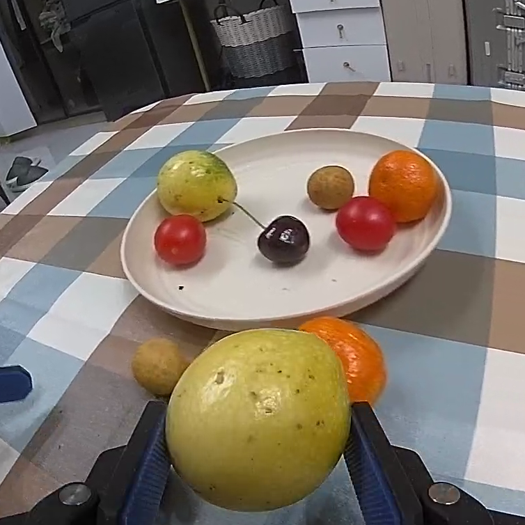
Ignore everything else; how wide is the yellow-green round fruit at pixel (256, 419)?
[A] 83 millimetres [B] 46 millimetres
[B] 46 millimetres
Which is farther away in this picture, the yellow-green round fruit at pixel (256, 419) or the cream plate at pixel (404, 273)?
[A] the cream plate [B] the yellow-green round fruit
[A] the cream plate
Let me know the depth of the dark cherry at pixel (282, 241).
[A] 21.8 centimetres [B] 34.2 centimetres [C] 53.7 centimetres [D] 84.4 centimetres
[A] 21.8 centimetres
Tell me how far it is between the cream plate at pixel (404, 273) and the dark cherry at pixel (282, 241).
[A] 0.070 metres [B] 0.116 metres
[A] 0.070 metres
